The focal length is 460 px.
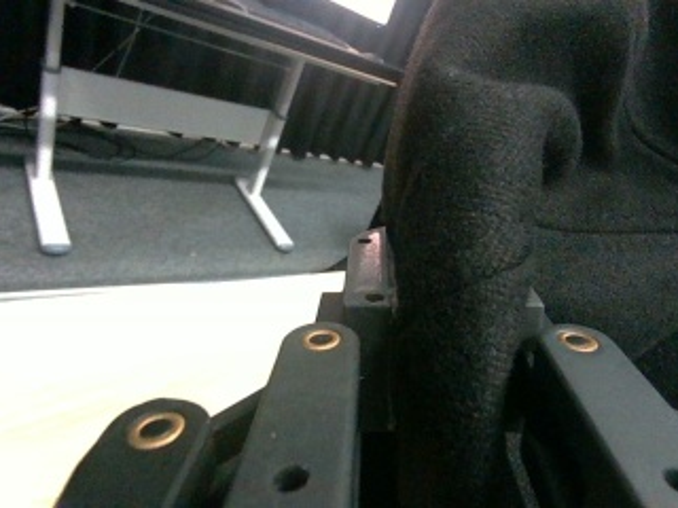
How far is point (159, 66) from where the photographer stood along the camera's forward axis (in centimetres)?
184.3

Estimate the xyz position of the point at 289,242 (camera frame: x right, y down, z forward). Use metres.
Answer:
(-0.186, -0.045, 1.784)

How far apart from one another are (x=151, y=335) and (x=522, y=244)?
0.442 m

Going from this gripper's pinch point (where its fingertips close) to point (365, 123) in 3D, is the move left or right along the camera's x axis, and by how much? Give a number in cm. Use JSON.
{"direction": "right", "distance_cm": 13.4}

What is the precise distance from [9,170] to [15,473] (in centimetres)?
156.7

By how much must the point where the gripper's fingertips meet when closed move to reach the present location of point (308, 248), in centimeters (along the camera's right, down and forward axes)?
(-13.8, -2.9, 174.8)

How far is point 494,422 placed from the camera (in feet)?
0.228

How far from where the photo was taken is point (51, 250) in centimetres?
134.0

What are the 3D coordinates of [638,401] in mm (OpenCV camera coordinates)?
(40, 19, 57)

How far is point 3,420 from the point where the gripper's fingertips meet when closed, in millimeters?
368

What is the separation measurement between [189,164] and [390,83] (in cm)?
110.9

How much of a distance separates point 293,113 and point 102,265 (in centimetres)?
130.4

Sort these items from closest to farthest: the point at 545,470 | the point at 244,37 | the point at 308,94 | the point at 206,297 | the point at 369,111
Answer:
the point at 545,470 < the point at 206,297 < the point at 244,37 < the point at 308,94 < the point at 369,111

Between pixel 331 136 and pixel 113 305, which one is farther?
pixel 331 136

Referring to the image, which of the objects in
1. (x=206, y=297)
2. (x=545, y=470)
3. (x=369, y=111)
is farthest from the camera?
(x=369, y=111)

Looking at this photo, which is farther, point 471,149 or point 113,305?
point 113,305

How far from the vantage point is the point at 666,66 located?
0.165m

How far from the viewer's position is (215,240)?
1.679 metres

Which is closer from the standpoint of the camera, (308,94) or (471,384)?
(471,384)

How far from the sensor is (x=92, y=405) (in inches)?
14.96

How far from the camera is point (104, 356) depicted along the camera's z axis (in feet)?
1.379

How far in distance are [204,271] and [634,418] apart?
1.547 metres

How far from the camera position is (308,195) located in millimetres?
2254

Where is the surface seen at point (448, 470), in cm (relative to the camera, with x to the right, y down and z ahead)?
(1.7, 3.4, 7.0)

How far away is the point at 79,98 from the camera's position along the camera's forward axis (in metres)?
1.540

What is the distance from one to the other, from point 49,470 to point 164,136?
6.779 ft

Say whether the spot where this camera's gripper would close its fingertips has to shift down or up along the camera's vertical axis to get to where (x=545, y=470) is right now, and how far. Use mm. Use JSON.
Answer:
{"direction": "down", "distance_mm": 25}
